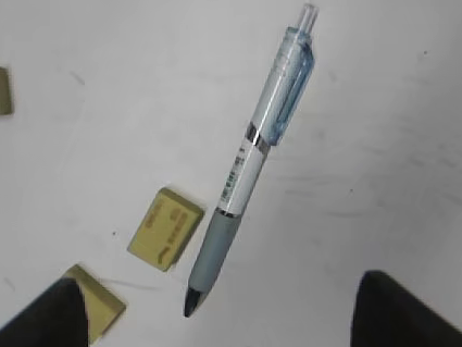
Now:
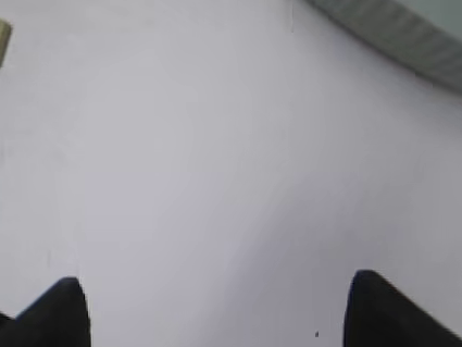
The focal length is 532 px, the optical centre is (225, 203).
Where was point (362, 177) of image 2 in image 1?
out of view
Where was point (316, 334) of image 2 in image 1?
out of view
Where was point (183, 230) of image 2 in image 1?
out of view
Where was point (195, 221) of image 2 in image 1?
out of view
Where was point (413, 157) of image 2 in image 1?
out of view
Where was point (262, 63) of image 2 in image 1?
out of view
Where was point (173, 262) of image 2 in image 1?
out of view
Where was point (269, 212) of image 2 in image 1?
out of view
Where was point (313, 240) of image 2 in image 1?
out of view
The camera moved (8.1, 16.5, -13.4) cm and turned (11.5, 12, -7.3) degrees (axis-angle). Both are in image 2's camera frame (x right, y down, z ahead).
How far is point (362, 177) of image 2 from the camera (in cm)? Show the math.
In image 1: out of view, so can't triangulate
Depth ≈ 38.3 cm
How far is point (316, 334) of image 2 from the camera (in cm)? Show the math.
In image 1: out of view, so can't triangulate
Depth ≈ 38.2 cm
